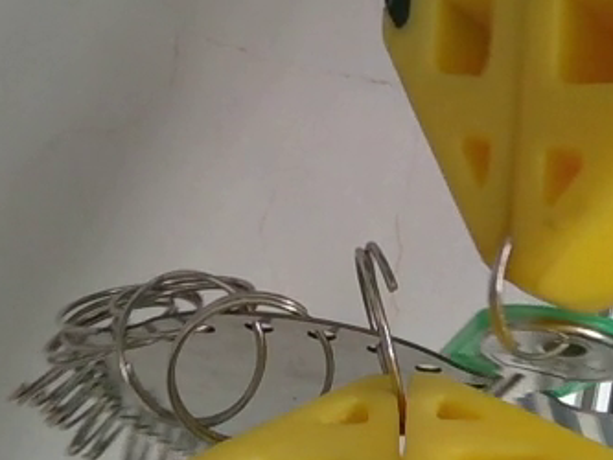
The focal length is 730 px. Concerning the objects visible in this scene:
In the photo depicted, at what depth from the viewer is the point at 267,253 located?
346 millimetres

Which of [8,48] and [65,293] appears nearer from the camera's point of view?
[65,293]

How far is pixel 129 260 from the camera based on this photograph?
0.342 metres

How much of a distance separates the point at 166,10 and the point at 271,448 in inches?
14.02

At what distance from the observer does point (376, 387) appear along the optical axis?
89 millimetres

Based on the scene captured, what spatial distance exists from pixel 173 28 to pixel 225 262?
0.445 feet

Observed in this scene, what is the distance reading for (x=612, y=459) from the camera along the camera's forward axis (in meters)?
0.069

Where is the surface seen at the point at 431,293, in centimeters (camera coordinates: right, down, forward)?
(5.9, 3.0, 34.3)

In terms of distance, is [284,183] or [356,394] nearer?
[356,394]

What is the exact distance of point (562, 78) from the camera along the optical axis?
7.0 centimetres

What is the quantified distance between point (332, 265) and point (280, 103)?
0.300 ft

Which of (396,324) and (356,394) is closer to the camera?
(356,394)

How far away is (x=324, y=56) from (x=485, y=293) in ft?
0.502

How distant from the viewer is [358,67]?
1.274 ft

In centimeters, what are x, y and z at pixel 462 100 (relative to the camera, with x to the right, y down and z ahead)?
(1.8, -1.5, 8.2)

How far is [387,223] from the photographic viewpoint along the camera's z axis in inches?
13.98

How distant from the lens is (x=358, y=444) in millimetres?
76

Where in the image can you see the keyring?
(264,363)
